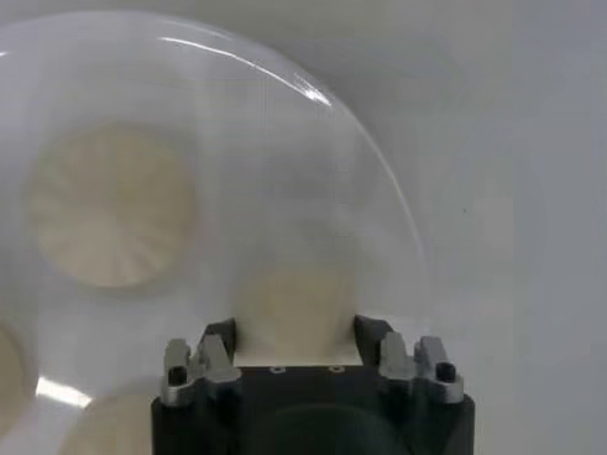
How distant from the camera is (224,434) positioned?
128 mm

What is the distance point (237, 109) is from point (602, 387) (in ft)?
1.100

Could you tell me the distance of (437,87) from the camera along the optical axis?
272 millimetres

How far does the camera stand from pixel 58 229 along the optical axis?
19.9 centimetres

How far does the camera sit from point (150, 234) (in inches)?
8.30

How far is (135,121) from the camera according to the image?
0.684ft

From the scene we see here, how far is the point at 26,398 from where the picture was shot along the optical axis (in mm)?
197

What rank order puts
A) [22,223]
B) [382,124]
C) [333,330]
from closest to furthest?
[22,223] → [333,330] → [382,124]

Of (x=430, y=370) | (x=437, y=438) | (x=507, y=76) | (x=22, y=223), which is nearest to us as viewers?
(x=437, y=438)

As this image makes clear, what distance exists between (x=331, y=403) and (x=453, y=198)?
18.0 cm

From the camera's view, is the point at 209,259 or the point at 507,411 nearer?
the point at 209,259

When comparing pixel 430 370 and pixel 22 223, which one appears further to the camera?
pixel 22 223

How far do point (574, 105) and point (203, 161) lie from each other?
10.55 inches

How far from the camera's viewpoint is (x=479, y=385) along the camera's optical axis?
282mm

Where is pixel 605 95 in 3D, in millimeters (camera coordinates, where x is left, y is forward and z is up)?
(-221, 313, 97)

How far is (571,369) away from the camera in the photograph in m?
0.308

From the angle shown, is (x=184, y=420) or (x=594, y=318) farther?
(x=594, y=318)

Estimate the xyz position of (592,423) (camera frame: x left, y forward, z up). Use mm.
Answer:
(-218, 315, -148)

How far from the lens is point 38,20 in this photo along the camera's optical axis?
180 millimetres

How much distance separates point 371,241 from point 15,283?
0.192 metres

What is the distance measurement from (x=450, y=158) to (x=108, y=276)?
22.2 cm

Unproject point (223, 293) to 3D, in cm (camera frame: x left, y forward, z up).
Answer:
(4.6, 22.7, -3.7)

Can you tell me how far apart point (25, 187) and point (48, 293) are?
2.17 inches
